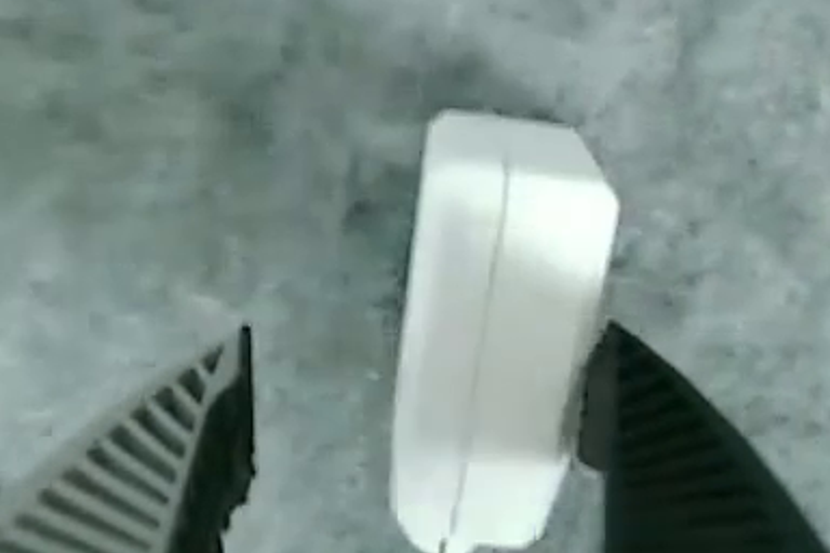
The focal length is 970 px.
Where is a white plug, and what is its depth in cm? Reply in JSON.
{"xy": [515, 204], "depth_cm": 11.4}
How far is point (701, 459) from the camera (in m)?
0.098
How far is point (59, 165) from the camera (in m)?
0.140
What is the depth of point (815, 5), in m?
0.123
